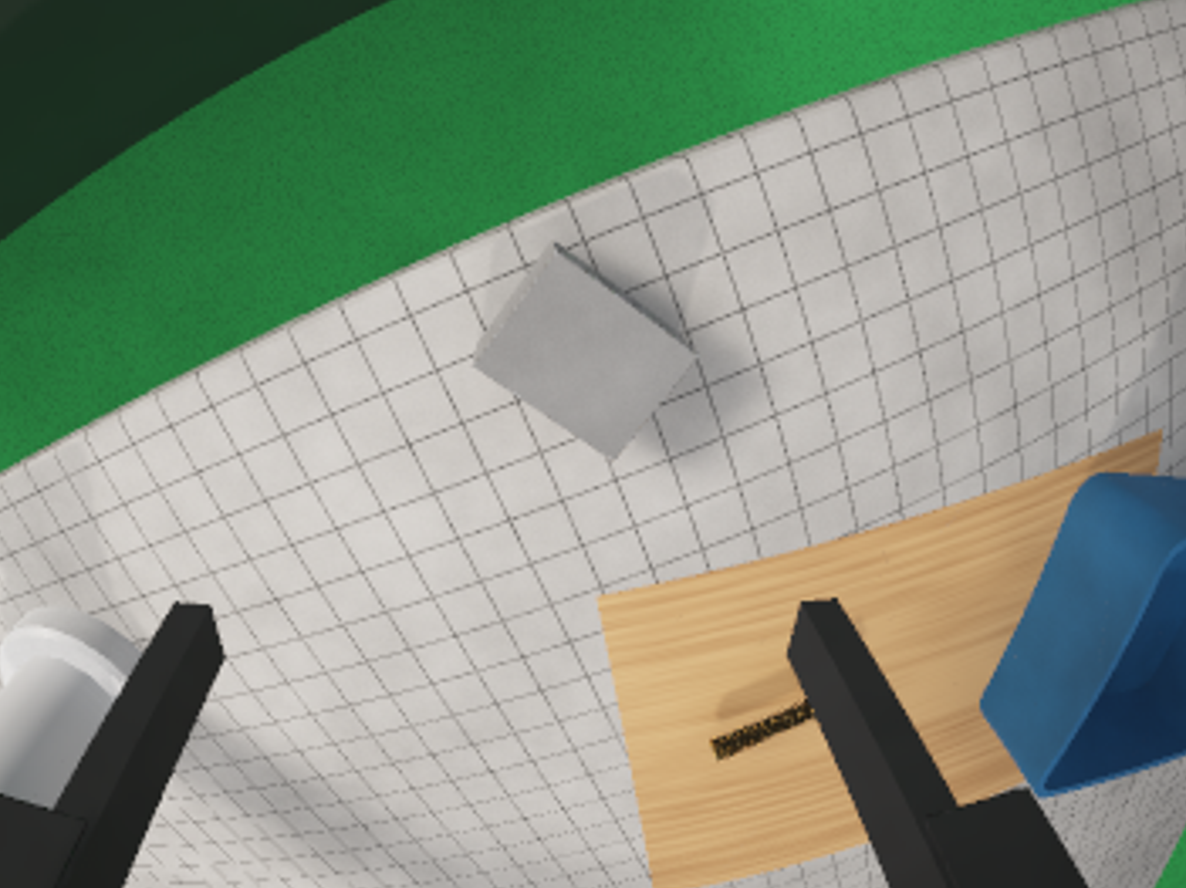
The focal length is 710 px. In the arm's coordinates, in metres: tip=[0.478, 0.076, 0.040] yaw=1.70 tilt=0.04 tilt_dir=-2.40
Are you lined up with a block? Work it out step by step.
Block: pixel (582, 352)
Spot straight below the gripper: (514, 392)
Gap right in the picture: about 0.019 m
Gap up in the picture: about 0.021 m
Picture right, in the arm's axes = (cos(yaw), sin(yaw)) = (cos(1.70), sin(1.70)) = (-0.129, 0.992)
Picture up, in the arm's axes = (-sin(yaw), cos(yaw)) = (-0.992, -0.129)
Move = gap right * picture right + gap up * picture up = 0.019 * (-0.129, 0.992) + 0.021 * (-0.992, -0.129) = (-0.023, 0.016) m
Target = tip + move = (0.478, 0.076) + (-0.023, 0.016) = (0.455, 0.092) m
Distance to move = sqrt((-0.023)^2 + 0.016^2) = 0.028 m
Lined up (within 0.02 m)? 0.028 >= 0.02, so no
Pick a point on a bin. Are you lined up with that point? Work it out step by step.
Bin: pixel (1170, 643)
Spot straight below the gripper: (514, 392)
Gap right in the picture: about 0.386 m
Gap up in the picture: about -0.153 m
Picture right, in the arm's axes = (cos(yaw), sin(yaw)) = (cos(1.70), sin(1.70)) = (-0.129, 0.992)
Picture up, in the arm's axes = (-sin(yaw), cos(yaw)) = (-0.992, -0.129)
Move = gap right * picture right + gap up * picture up = 0.386 * (-0.129, 0.992) + (-0.153) * (-0.992, -0.129) = (0.102, 0.403) m
Target = tip + move = (0.478, 0.076) + (0.102, 0.403) = (0.580, 0.479) m
Distance to move = sqrt(0.102^2 + 0.403^2) = 0.416 m
Lined up (within 0.02 m)? 0.416 >= 0.02, so no
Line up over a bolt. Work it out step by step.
Bolt: pixel (761, 730)
Spot straight below the gripper: (514, 392)
Gap right in the picture: about 0.104 m
Gap up in the picture: about -0.145 m
Picture right, in the arm's axes = (cos(yaw), sin(yaw)) = (cos(1.70), sin(1.70)) = (-0.129, 0.992)
Picture up, in the arm's axes = (-sin(yaw), cos(yaw)) = (-0.992, -0.129)
Move = gap right * picture right + gap up * picture up = 0.104 * (-0.129, 0.992) + (-0.145) * (-0.992, -0.129) = (0.130, 0.122) m
Target = tip + move = (0.478, 0.076) + (0.130, 0.122) = (0.608, 0.198) m
Distance to move = sqrt(0.130^2 + 0.122^2) = 0.178 m
Already lined up (within 0.02 m)? 0.178 >= 0.02, so no
